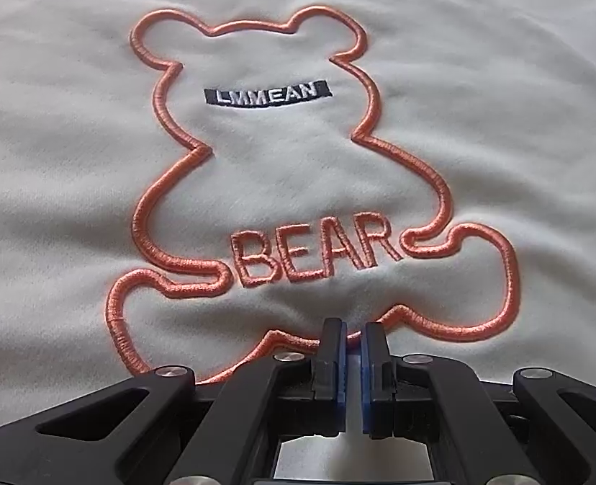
Range to the spot at <233, 145> (millimetres)? Reply in plain English.
The spot at <233, 145> sits about 187 millimetres away.
Give me the range from the camera to the spot at <363, 78>. (in millimetres) Reply in plain English.
It's 215 millimetres away.
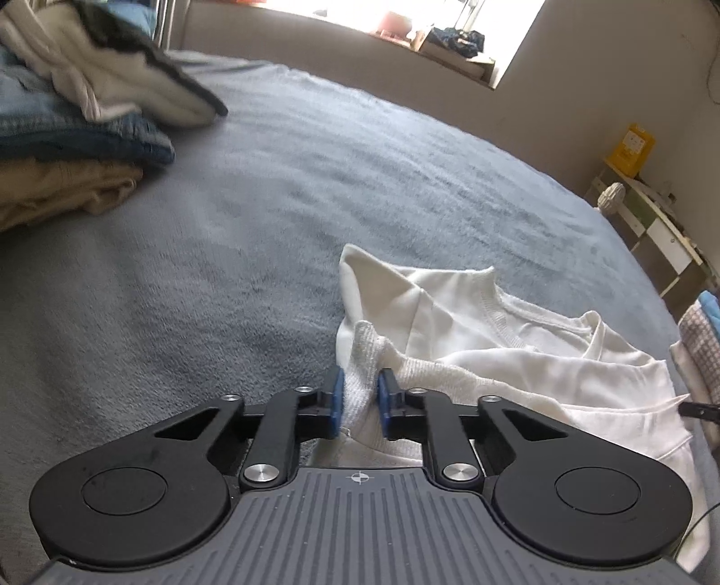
Range to the spot at <211, 345> (millimetres)? Reply in plain English.
The spot at <211, 345> sits about 166 millimetres away.
Give me the range from the camera to the spot at <325, 280>. (in millimetres) Reply in plain English.
It's 228 millimetres away.
